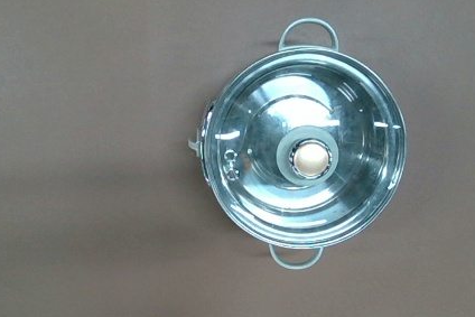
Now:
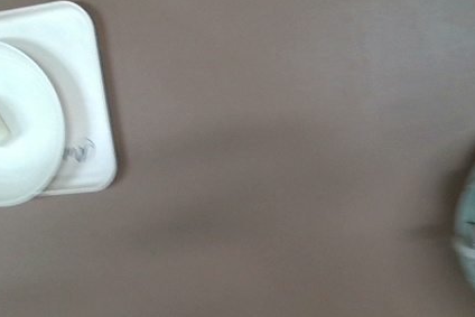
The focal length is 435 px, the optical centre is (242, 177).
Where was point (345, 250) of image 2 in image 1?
[128, 153]
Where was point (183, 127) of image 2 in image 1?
[9, 40]
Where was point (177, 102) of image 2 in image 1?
[6, 19]
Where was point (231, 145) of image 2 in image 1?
[46, 60]
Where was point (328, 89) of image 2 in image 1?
[124, 26]
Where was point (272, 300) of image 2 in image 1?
[70, 190]
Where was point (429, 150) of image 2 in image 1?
[193, 83]
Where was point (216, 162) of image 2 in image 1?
[33, 73]
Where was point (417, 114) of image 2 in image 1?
[186, 55]
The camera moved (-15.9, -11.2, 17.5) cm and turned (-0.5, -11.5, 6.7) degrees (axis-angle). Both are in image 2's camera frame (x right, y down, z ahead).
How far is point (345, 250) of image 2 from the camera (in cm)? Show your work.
Same point in image 1: (128, 153)
Lens distortion: small
With the camera's turn undone = (128, 153) rotated by (0.5, 11.5, -6.7) degrees = (215, 158)
Parallax in x = 215 - 345 = -130 px
Pixels from centre = 215 - 242 = -27 px
Depth = (focal length * move right - pixels from centre * move ahead) / parallax = (435 * (-15.9) - (-27) * 17.5) / (-130) = (-6916.5 - (-472.5)) / (-130) = -6444 / (-130) = 49.6 cm
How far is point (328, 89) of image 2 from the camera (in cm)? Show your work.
Same point in image 1: (124, 26)
Lens distortion: small
With the camera's turn undone = (124, 26) rotated by (0.5, 11.5, -6.7) degrees = (197, 37)
Parallax in x = 197 - 328 = -131 px
Pixels from centre = 197 - 242 = -45 px
Depth = (focal length * move right - pixels from centre * move ahead) / parallax = (435 * (-15.9) - (-45) * 17.5) / (-131) = (-6916.5 - (-787.5)) / (-131) = -6129 / (-131) = 46.8 cm
